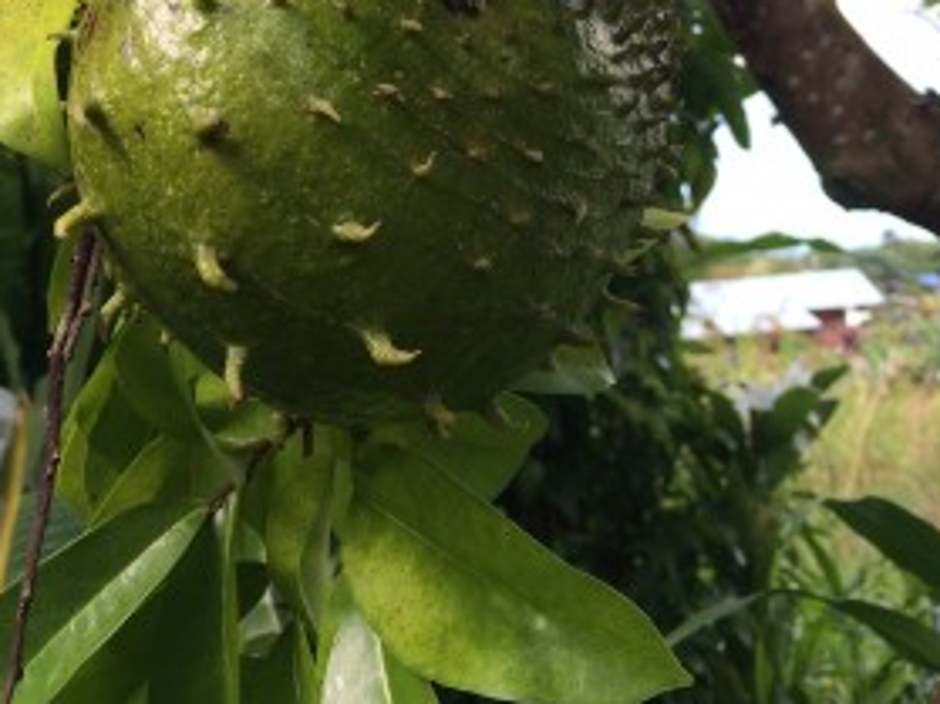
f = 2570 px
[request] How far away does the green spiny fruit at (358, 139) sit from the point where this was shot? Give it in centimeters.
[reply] 79.4
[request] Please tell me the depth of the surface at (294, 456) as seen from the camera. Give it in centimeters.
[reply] 86.6
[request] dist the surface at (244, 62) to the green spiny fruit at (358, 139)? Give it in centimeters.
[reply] 4.4
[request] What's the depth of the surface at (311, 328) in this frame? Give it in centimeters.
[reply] 80.1
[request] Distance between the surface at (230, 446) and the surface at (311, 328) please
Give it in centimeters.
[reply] 7.9
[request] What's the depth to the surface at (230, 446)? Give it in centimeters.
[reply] 85.8
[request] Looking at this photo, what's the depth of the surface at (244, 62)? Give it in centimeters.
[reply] 80.1
